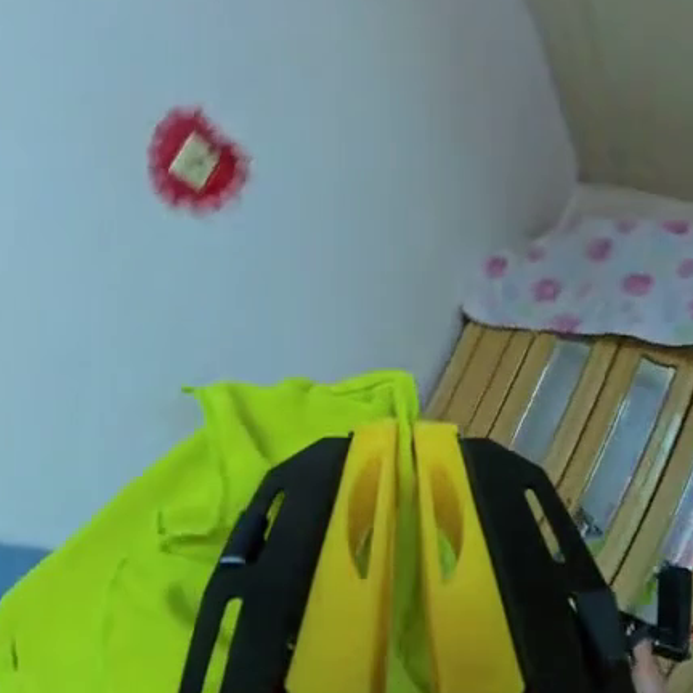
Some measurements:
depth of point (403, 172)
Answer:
1.57 m
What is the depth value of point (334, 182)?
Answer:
1.40 m
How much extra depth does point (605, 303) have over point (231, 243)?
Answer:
0.46 m
